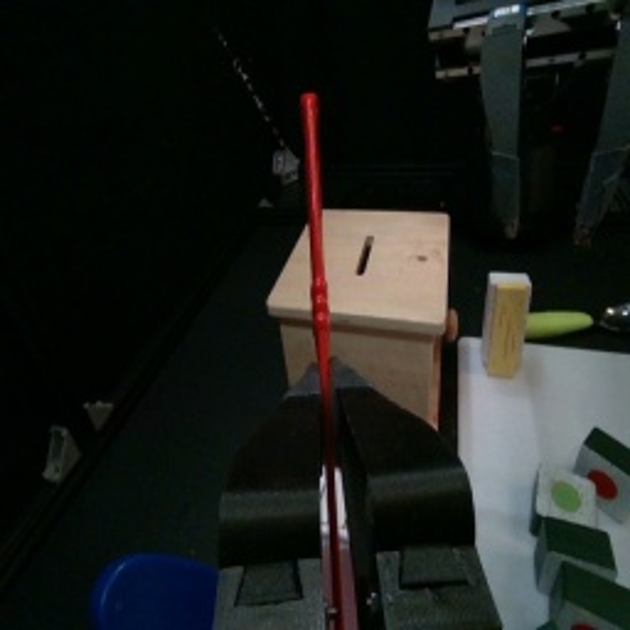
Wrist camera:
The z-distance from the camera to point (129, 171) is 415 mm.
Given point (284, 126) and point (483, 419), the farther one from the lens is point (284, 126).
Checking point (535, 367) against point (599, 466), the farther from the camera turns out to be point (535, 367).
From where the picture was taken, point (382, 330) is about 298 mm away.
Point (227, 72) appears at a camera distance of 585 mm.
The straight-line distance between point (599, 466) and point (284, 126) is 672 mm.
